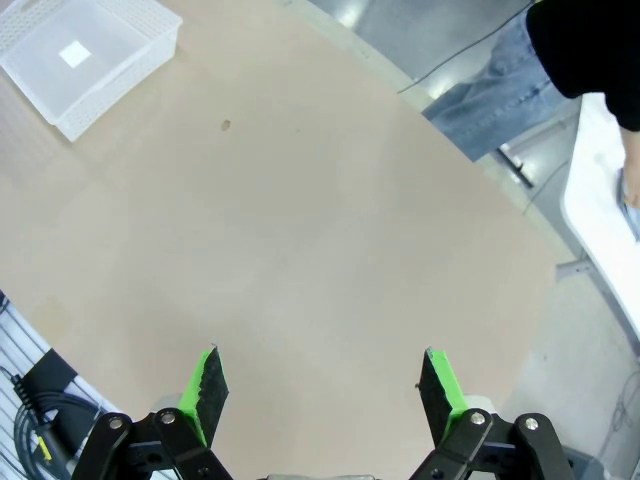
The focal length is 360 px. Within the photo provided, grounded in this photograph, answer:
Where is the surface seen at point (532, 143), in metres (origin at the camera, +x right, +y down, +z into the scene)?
(1.270, -0.654, 1.863)

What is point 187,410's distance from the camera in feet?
0.309

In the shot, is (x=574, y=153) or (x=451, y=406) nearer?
(x=451, y=406)

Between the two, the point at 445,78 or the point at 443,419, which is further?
the point at 445,78

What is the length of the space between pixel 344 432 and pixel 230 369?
0.165 m

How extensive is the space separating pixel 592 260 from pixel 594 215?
117 millimetres

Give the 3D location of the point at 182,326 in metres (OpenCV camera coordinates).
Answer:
(-0.158, 0.084, 0.386)

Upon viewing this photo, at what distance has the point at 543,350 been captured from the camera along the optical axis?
1.539m

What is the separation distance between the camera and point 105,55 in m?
0.405

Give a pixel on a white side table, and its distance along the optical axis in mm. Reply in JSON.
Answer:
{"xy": [599, 210], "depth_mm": 729}

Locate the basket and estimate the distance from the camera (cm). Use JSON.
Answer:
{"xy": [124, 72], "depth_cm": 35.6}

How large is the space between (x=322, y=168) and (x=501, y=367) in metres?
0.413

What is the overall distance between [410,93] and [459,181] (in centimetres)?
135.2

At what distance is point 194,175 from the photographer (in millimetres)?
419

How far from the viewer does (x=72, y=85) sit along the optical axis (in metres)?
0.384

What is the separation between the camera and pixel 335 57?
514 millimetres

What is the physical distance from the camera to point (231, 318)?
1.327 feet

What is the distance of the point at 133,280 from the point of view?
37.7cm

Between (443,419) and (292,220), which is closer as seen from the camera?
(443,419)
